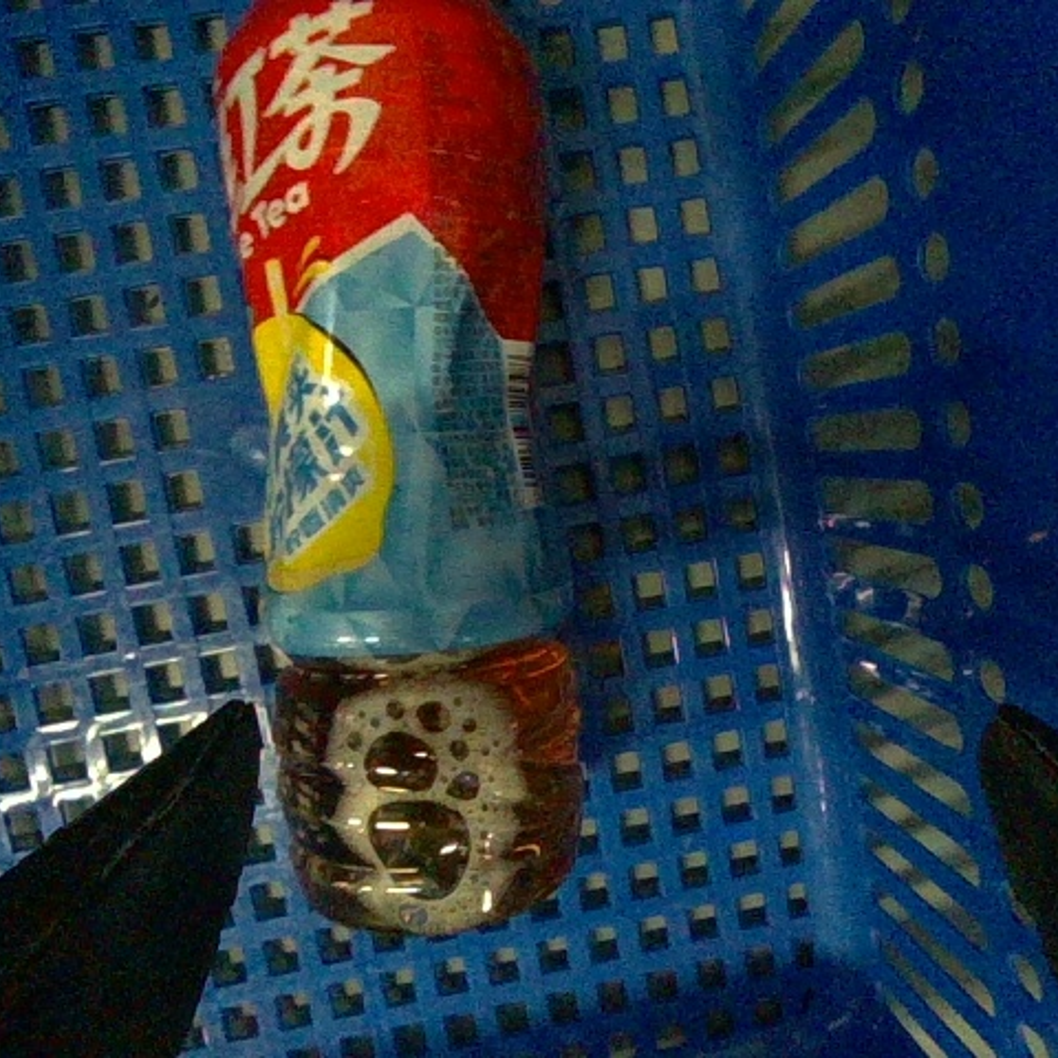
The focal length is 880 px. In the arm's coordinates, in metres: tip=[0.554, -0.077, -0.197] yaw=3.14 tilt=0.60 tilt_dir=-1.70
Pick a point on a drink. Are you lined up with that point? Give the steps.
Drink: at (380, 122)
Where the gripper would land, going straight down: (549, 682)
Gap right in the image ≈ -0.033 m
Gap up in the image ≈ 0.096 m
Image right, in the arm's axes = (cos(yaw), sin(yaw)) = (cos(3.14), sin(3.14)) = (-1.000, 0.002)
Image up, in the arm's axes = (-sin(yaw), cos(yaw)) = (-0.002, -1.000)
Move = gap right × image right + gap up × image up = -0.033 × (-1.000, 0.002) + 0.096 × (-0.002, -1.000) = (0.033, -0.096) m
New position = tip + move = (0.554, -0.077) + (0.033, -0.096) = (0.587, -0.173) m
Distance to move = √(0.033² + (-0.096)²) = 0.102 m
Lined up (within 0.02 m)? 0.102 ≥ 0.02, so no
